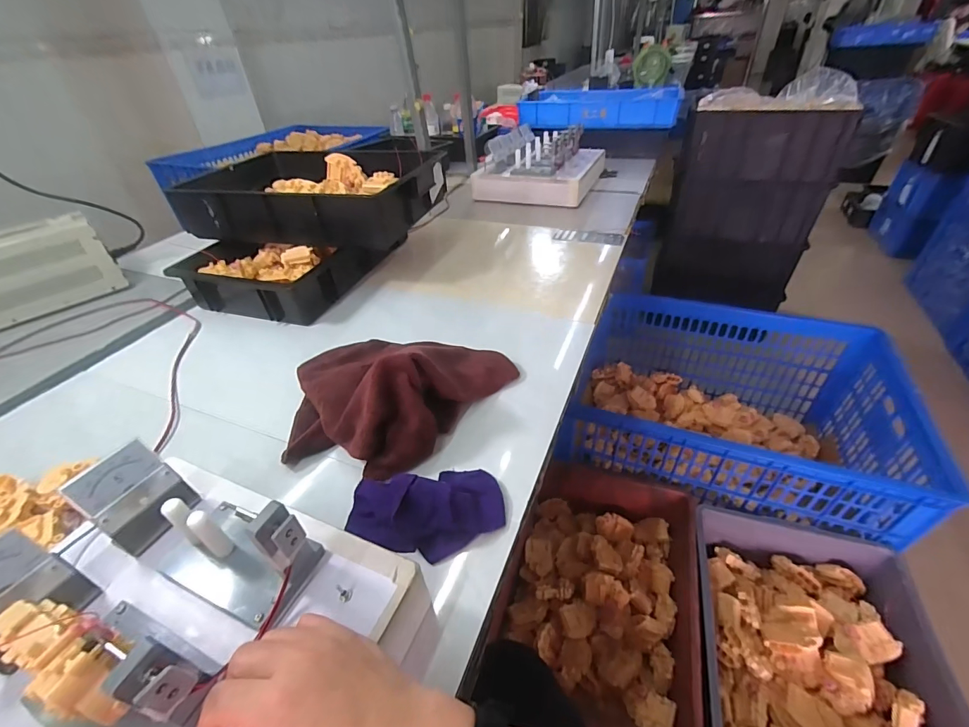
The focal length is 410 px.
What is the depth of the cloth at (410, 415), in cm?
55.9
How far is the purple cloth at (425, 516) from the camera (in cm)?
43.4
